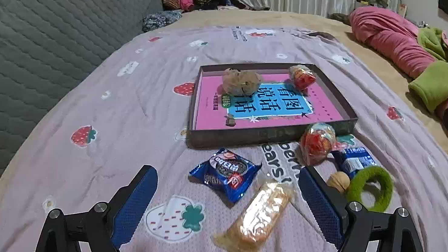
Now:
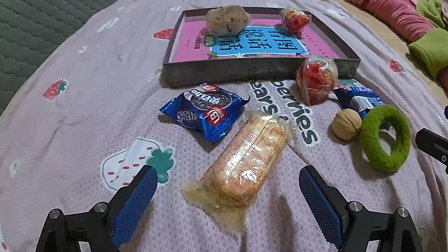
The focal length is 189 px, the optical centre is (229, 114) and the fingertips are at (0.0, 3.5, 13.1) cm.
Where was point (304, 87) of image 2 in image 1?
[306, 153]
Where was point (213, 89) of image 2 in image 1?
[233, 156]
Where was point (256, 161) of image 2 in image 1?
[266, 218]
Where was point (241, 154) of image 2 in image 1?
[255, 213]
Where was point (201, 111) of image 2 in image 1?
[225, 177]
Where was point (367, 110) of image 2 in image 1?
[356, 171]
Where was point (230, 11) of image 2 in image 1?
[245, 75]
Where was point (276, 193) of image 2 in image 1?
[279, 239]
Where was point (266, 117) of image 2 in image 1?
[274, 184]
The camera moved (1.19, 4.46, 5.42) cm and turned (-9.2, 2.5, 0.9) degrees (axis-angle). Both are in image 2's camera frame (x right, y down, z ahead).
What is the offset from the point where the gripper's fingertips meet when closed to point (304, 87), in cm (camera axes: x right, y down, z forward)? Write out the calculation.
Same point in image 1: (306, 153)
Lens distortion: too large to triangulate
Estimated depth ≈ 20.5 cm
Right of the camera ≈ 8.7 cm
Down from the camera ≈ -3.2 cm
From the fingertips = (right, down, depth) - fingertips = (8.7, -3.2, 20.5) - (0.0, 3.5, 13.1) = (8.7, -6.7, 7.4) cm
Would the fingertips close on that exact spot? no
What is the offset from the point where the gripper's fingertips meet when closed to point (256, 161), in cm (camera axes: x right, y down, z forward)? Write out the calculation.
Same point in image 1: (266, 218)
Lens distortion: too large to triangulate
Estimated depth ≈ 13.6 cm
Right of the camera = (x - centre x) · depth / focal length = (256 - 229) · 13.6 / 189 = 1.9 cm
Down from the camera = (y - centre y) · depth / focal length = (161 - 114) · 13.6 / 189 = 3.4 cm
From the fingertips = (right, down, depth) - fingertips = (1.9, 3.4, 13.6) - (0.0, 3.5, 13.1) = (1.9, -0.1, 0.5) cm
Would the fingertips close on that exact spot? maybe
